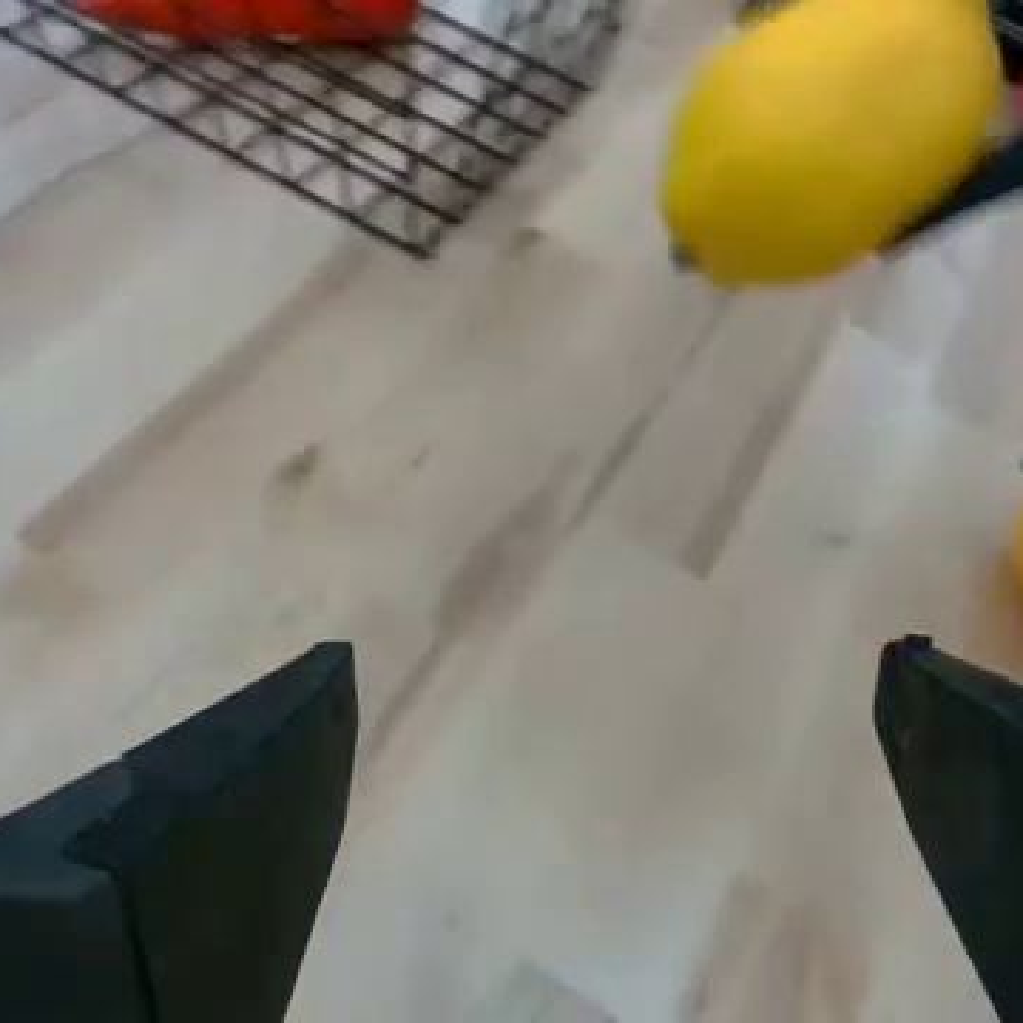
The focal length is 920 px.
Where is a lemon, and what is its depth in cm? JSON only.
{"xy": [831, 129], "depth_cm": 15.2}
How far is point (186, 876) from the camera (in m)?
0.07
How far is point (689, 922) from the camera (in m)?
0.24
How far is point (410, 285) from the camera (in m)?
0.35
